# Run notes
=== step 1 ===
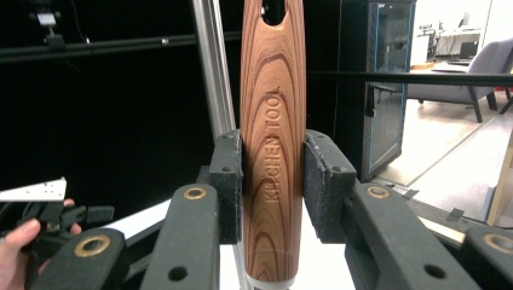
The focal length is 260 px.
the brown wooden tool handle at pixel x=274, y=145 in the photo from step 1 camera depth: 4 inches
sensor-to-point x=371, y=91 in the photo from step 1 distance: 56 inches
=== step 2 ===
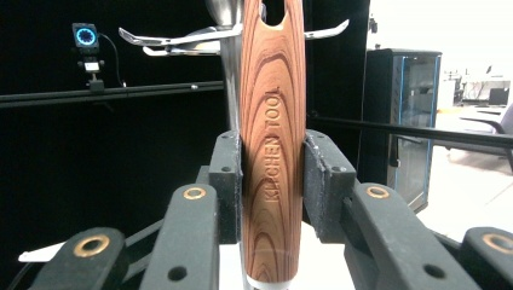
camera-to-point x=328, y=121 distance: 53 inches
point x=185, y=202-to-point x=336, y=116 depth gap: 52 inches
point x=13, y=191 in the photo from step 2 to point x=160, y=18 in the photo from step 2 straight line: 32 inches
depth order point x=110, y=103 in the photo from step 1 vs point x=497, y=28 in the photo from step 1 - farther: point x=497, y=28 in the photo from step 1
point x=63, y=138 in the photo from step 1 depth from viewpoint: 39 inches
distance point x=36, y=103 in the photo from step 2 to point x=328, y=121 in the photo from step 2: 47 inches
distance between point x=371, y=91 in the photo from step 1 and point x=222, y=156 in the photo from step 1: 59 inches
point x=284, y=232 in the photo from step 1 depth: 4 inches
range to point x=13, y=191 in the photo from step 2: 35 inches
